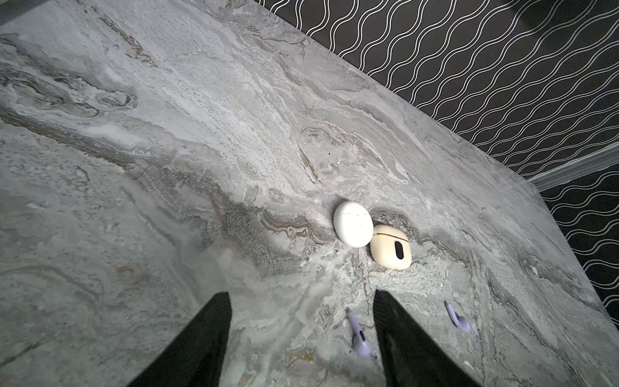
6 cm forward along the gripper axis — would that still leave it short of the white case at column 353, row 227? (yes/no)
=> yes
How far should you strafe to line up with the white case at column 353, row 227?
=> Best guess: 5.6 cm right.
